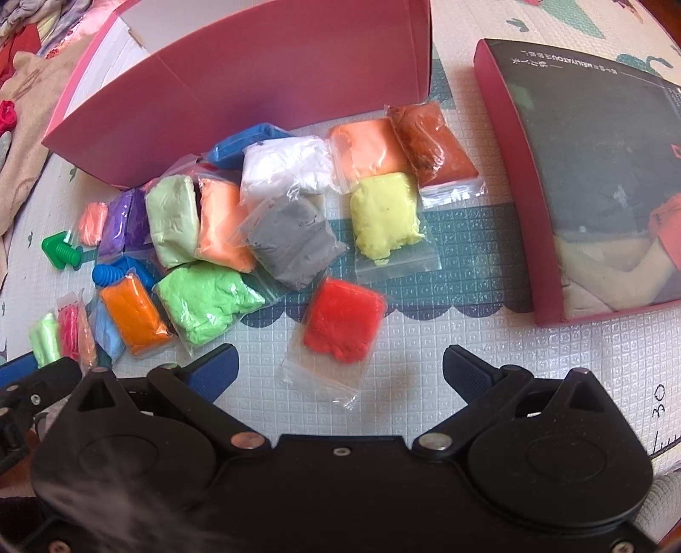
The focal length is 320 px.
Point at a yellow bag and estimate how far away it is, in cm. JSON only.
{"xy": [383, 215], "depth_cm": 17.8}
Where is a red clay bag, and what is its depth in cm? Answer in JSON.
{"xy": [343, 319], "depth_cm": 17.2}
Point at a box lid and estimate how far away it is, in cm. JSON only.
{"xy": [596, 170], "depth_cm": 13.8}
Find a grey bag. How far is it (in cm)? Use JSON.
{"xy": [292, 236], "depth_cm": 16.6}
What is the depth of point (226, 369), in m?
0.120
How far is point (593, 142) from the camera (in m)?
0.141
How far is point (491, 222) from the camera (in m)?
0.178
